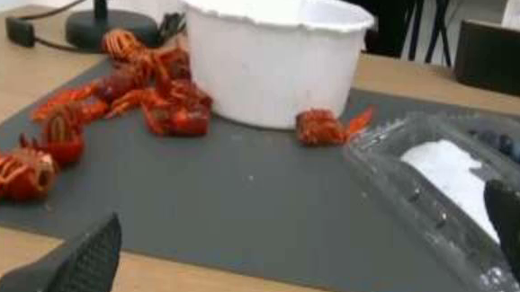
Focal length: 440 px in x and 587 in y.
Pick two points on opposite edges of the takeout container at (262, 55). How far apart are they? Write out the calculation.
True size ≈ 18.0 cm
Edges: (189, 43), (353, 71)
Size in the image = √((353 - 189)² + (71 - 43)²) = 166 px
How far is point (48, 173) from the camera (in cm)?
31.8
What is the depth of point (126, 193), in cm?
34.4
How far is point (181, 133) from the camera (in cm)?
43.4
